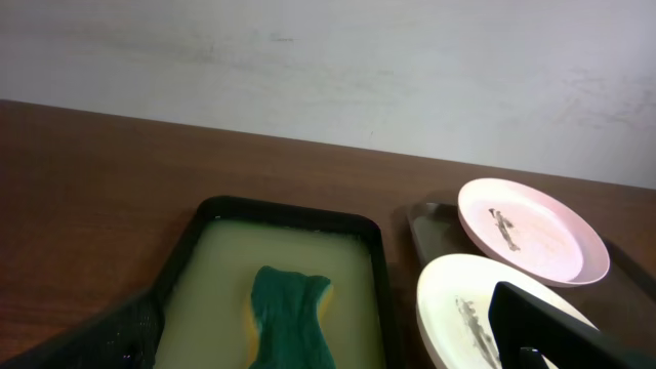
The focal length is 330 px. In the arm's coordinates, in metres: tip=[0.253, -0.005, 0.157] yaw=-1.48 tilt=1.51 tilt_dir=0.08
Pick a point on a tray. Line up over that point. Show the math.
Tray: pixel (616, 301)
Where the gripper would land: below the image
Error right in the image ≈ 0.358 m
Error up in the image ≈ 0.195 m
Image right, in the arm's axes = (cos(yaw), sin(yaw)) = (cos(-1.48), sin(-1.48)) = (0.091, -0.996)
Image up, in the arm's axes = (-sin(yaw), cos(yaw)) = (0.996, 0.091)
Move = error right × image right + error up × image up = 0.358 × (0.091, -0.996) + 0.195 × (0.996, 0.091) = (0.227, -0.339) m
New position = tip + move = (0.253, -0.005) + (0.227, -0.339) = (0.480, -0.344) m
Distance to move = √(0.227² + (-0.339)²) = 0.408 m
Lined up already (within 0.02 m)? 0.408 ≥ 0.02, so no
